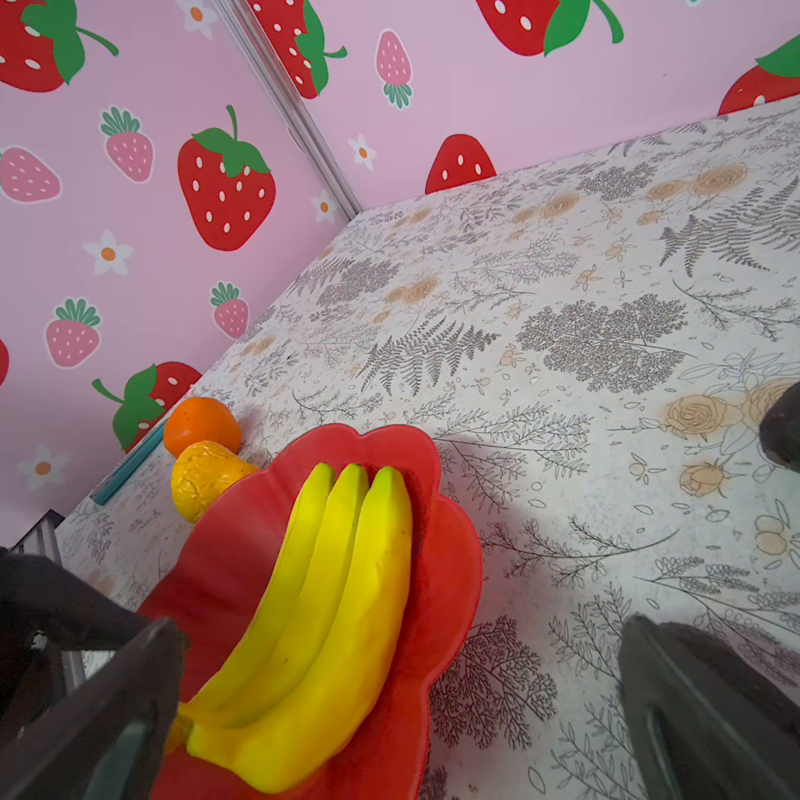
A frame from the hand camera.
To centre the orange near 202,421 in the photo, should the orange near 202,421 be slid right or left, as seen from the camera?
right
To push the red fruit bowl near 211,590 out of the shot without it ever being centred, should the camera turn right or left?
right
